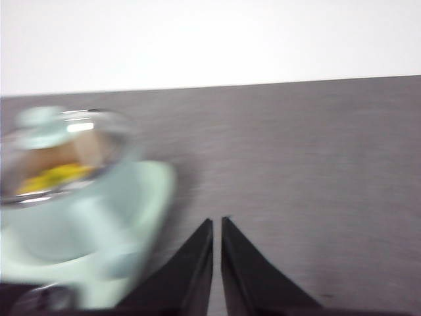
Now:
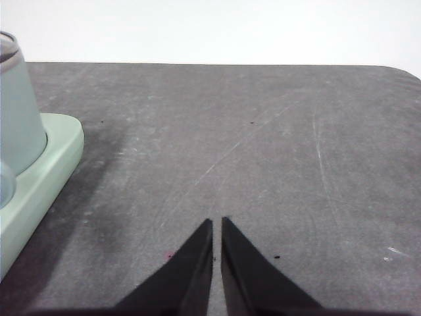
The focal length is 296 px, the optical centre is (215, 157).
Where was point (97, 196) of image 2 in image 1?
[183, 230]
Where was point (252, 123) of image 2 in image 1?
[311, 154]
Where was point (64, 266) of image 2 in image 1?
hidden
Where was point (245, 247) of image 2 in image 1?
on the gripper
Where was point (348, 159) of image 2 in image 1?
[407, 196]
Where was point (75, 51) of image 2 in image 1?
[150, 80]
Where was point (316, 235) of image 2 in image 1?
[370, 277]
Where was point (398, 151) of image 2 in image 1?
out of view
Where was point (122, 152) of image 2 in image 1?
[199, 188]
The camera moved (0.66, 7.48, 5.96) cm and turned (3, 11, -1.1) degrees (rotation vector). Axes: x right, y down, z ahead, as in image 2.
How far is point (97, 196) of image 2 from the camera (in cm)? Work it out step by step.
In image 1: (183, 230)
Lens distortion: small
Without the rotation = (183, 230) rotated by (-3, -11, 1.1) degrees = (121, 249)
Parallax in y = 249 − 196 = 53 px
Pixels from centre = 249 − 157 = 92 px
Depth = (focal length × move down − pixels from centre × move ahead) / parallax = (296 × 7.48 − 92 × 5.96) / 53 = (2214.08 − 548.32) / 53 = 1665.76 / 53 = 31.4 cm
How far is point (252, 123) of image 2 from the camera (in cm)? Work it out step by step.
In image 1: (311, 154)
Lens distortion: small
Without the rotation = (311, 154) rotated by (-3, -11, 1.1) degrees = (251, 171)
Parallax in y = 171 − 123 = 48 px
Pixels from centre = 171 − 157 = 14 px
Depth = (focal length × move down − pixels from centre × move ahead) / parallax = (296 × 7.48 − 14 × 5.96) / 48 = (2214.08 − 83.44) / 48 = 2130.64 / 48 = 44.4 cm
